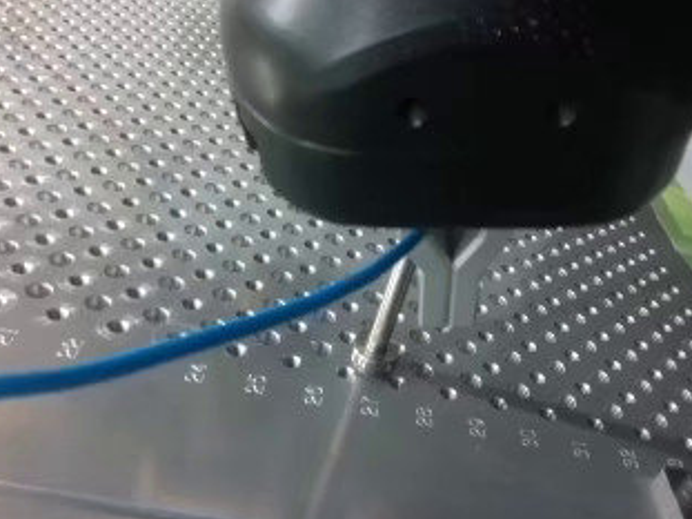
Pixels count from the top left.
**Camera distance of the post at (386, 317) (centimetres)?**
24.0

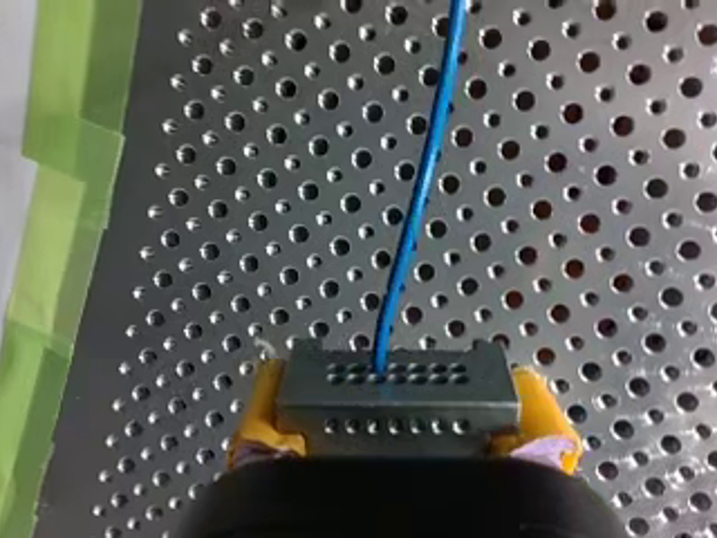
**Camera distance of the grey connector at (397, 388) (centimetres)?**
11.7

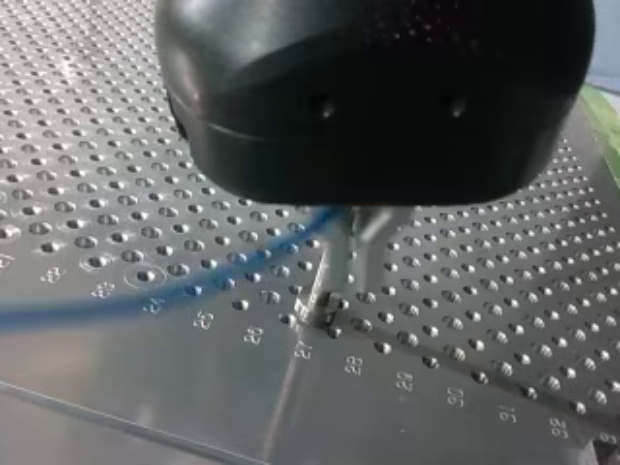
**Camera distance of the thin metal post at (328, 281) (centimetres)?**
23.4

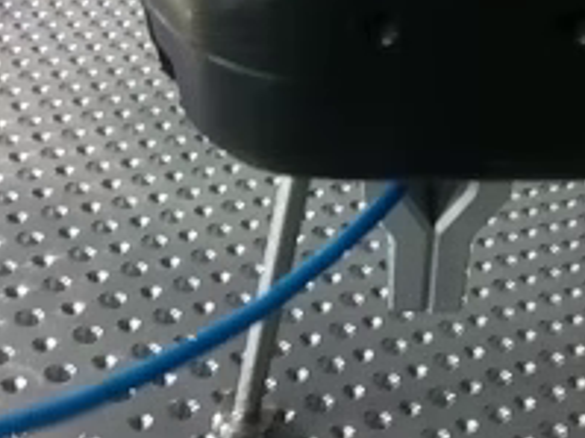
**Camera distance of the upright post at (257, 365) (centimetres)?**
26.0

